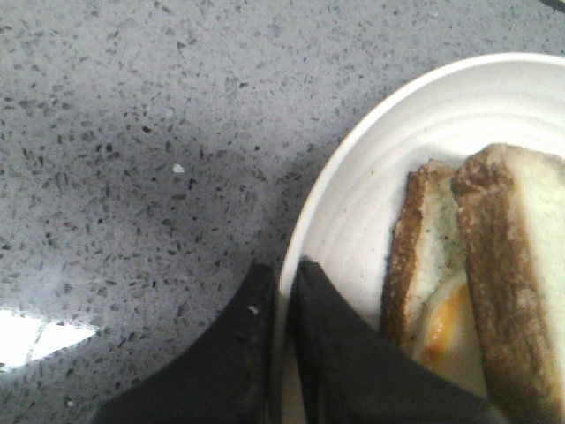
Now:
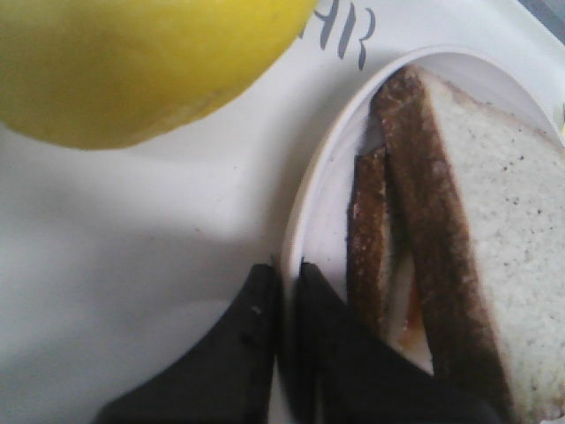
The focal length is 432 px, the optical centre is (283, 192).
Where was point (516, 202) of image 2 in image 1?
out of view
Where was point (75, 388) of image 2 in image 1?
out of view
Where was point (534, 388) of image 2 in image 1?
out of view
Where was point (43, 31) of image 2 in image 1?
out of view
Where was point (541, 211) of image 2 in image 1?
out of view
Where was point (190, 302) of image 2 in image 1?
out of view
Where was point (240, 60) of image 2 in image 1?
out of view
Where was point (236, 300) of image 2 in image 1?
on the gripper
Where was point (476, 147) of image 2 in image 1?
out of view
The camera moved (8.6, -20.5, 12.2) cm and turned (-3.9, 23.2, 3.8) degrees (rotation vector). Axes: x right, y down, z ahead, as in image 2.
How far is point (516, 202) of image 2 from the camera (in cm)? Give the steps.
Match in image 1: out of view, so can't triangulate
Depth by eye ≈ 14.9 cm
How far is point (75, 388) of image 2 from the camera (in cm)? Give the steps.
Match in image 1: out of view, so can't triangulate
Depth by eye ≈ 10.3 cm
